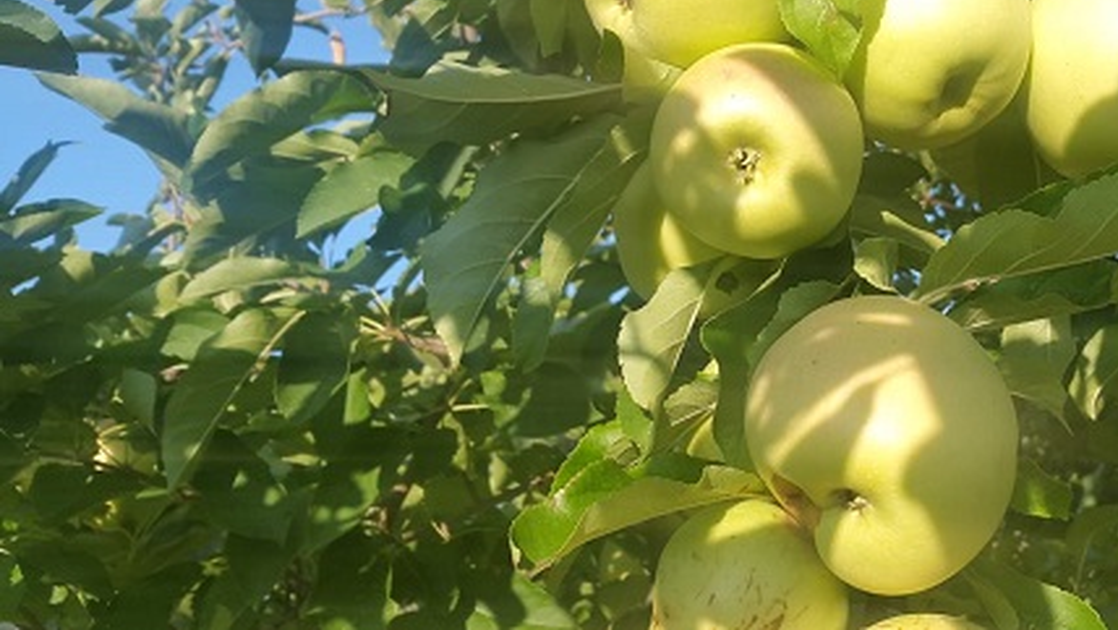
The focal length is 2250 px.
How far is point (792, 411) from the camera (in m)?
0.562
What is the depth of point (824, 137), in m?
0.594
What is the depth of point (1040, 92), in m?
0.635
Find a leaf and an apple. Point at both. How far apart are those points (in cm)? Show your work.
Leaf: pixel (1103, 220), depth ≈ 57.3 cm
Apple: pixel (884, 440), depth ≈ 55.3 cm
Gap in the image plane ≈ 7.8 cm
Depth gap = 57.3 − 55.3 = 2.0 cm
Total distance = √(gap in the image plane² + depth gap²) = √(7.8² + 2.0²) = 8.1 cm
